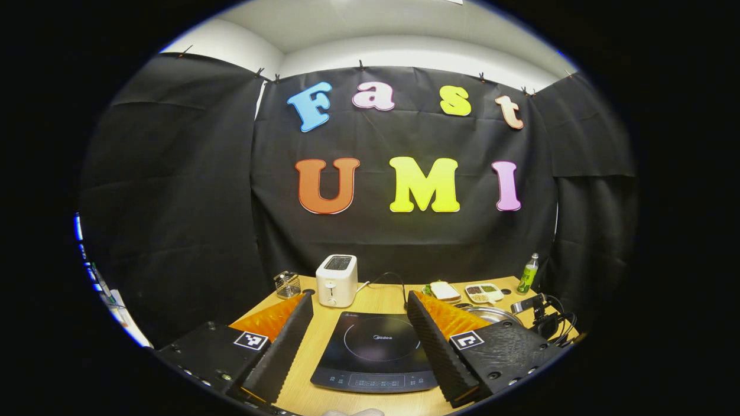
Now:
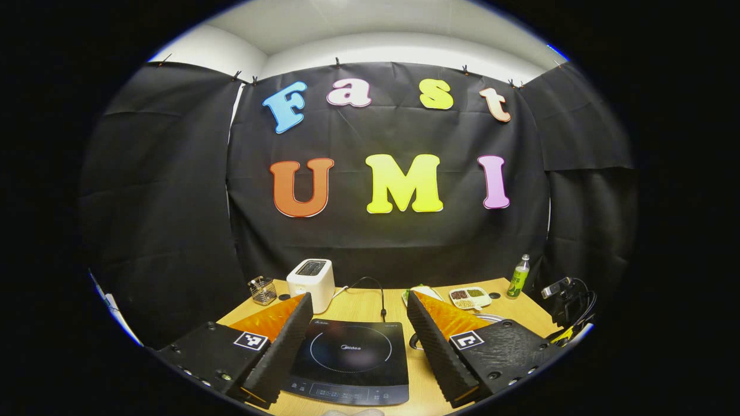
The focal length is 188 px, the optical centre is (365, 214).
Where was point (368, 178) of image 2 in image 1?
[392, 178]
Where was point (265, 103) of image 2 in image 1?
[290, 101]
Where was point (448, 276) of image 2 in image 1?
[465, 272]
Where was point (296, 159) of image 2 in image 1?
[322, 157]
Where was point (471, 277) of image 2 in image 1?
[485, 274]
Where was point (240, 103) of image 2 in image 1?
[263, 99]
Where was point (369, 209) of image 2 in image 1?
[392, 208]
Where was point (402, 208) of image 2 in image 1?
[423, 207]
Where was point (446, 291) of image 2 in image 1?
[462, 286]
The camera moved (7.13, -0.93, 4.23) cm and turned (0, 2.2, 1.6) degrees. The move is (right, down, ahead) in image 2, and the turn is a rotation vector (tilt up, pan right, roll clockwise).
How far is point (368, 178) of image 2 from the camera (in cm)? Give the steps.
Match in image 1: (392, 178)
Lens distortion: small
Without the rotation = (392, 178) rotated by (0, -2.2, -1.6) degrees = (384, 178)
Parallax in x = 384 − 368 = 16 px
Pixels from centre = 384 − 365 = 19 px
Depth = (focal length × move right − pixels from centre × move ahead) / parallax = (188 × 7.13 − 19 × 4.23) / 16 = (1340.44 − 80.37) / 16 = 1260.07 / 16 = 78.8 cm
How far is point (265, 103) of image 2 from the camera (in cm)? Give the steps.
Match in image 1: (290, 101)
Lens distortion: too large to triangulate
Depth by eye ≈ 75.1 cm
